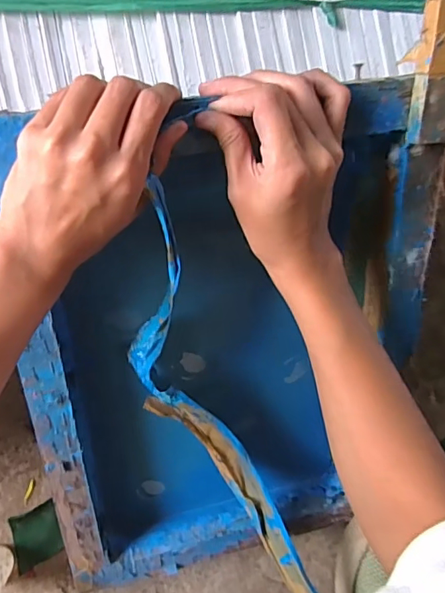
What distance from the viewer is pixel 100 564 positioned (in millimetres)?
423

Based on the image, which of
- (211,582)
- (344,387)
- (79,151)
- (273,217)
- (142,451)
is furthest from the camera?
(211,582)

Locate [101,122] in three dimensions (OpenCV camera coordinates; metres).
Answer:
(-0.060, -0.087, 0.239)

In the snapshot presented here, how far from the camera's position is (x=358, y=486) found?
0.337m

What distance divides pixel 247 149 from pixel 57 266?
0.415 feet

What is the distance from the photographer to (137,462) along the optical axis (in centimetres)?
43.3

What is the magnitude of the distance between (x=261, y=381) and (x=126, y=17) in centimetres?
30.5

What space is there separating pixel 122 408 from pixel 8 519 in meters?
0.169

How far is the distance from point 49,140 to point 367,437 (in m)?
0.260

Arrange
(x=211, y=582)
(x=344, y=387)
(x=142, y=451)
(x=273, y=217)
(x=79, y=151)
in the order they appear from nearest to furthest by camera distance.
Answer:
(x=79, y=151) → (x=273, y=217) → (x=344, y=387) → (x=142, y=451) → (x=211, y=582)

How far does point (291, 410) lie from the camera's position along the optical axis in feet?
1.478

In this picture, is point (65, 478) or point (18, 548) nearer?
point (65, 478)

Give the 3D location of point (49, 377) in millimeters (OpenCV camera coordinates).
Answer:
(-120, 57, 332)

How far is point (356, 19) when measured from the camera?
37.9cm

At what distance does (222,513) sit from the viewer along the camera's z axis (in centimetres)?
47.2

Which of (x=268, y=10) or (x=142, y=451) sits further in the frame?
(x=142, y=451)

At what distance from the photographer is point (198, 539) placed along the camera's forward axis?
1.492 feet

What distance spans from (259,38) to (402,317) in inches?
9.41

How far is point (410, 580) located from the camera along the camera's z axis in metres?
0.292

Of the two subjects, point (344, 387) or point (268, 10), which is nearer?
point (344, 387)

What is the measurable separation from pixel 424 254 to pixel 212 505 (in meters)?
0.296

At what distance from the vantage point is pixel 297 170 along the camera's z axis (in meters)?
0.261

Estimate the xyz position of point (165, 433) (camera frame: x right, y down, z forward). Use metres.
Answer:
(-0.052, 0.123, 0.440)
